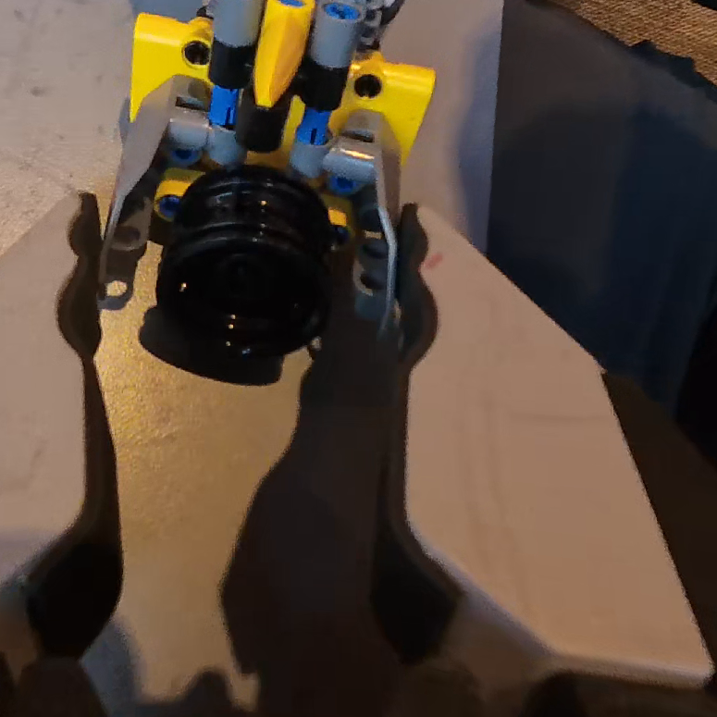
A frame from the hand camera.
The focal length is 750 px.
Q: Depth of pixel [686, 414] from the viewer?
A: Its depth is about 11.9 in.
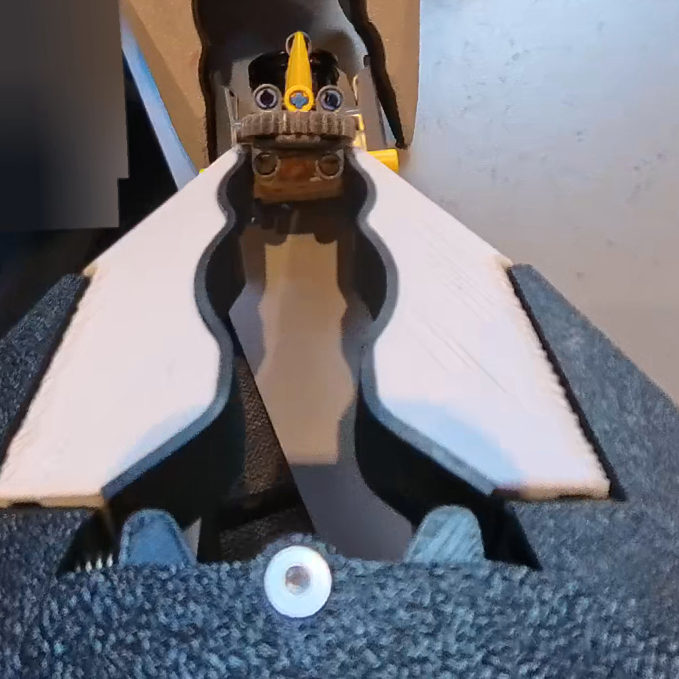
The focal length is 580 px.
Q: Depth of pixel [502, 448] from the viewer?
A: Its depth is about 2.9 in.
